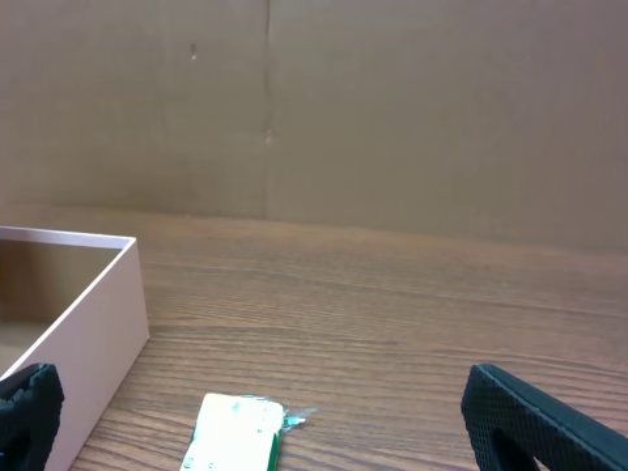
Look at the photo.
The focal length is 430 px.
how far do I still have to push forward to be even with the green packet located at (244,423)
Close to 131 mm.
